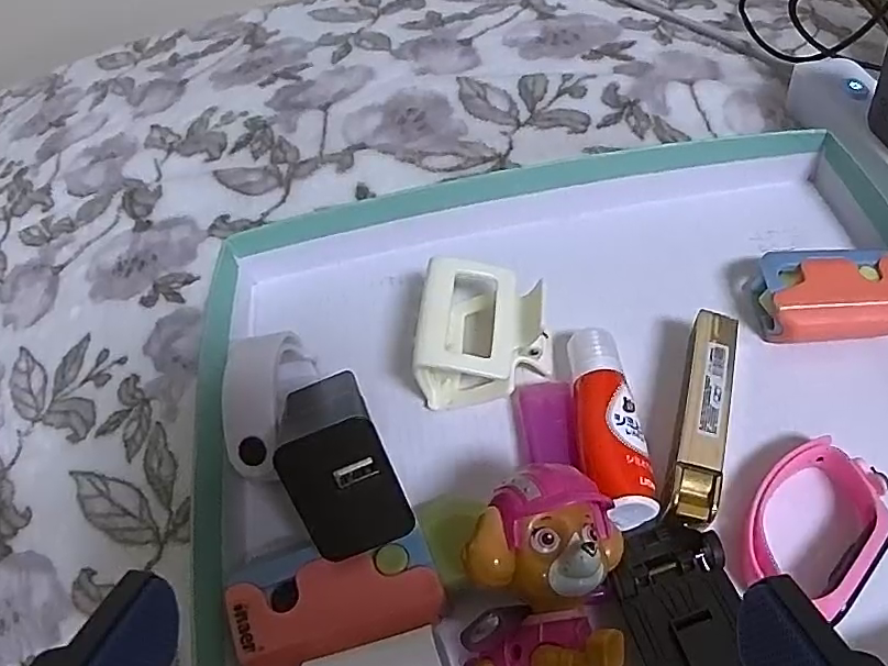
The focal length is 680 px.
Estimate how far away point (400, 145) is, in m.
0.35
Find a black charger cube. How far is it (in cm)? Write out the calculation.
Location: (342, 485)
Edge pixels: (285, 491), (384, 449)
Apparent size = √((384 - 285)² + (491 - 449)²) = 108 px
Actual size ≈ 3.2 cm
Distance from the camera = focal length · actual size / apparent size = 680 · 3.2 / 108 = 20.1 cm
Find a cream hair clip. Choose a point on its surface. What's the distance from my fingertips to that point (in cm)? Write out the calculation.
Where the fingertips would meet: at (458, 566), depth ≈ 12.9 cm
Cream hair clip: at (468, 342), depth ≈ 24.1 cm
Ahead = object depth - fingertip depth = 24.1 - 12.9 = 11.2 cm
Right of the fingertips ≈ 0.5 cm
Down from the fingertips ≈ -5.0 cm
Distance = √(ahead² + right² + down²) = √(11.2² + 0.5² + (-5.0)²) = 12.3 cm
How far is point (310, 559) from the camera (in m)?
0.21
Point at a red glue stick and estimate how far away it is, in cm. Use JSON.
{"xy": [611, 430], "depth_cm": 21.4}
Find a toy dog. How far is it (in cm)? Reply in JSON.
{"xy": [545, 573], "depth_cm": 17.3}
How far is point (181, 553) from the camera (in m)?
0.24
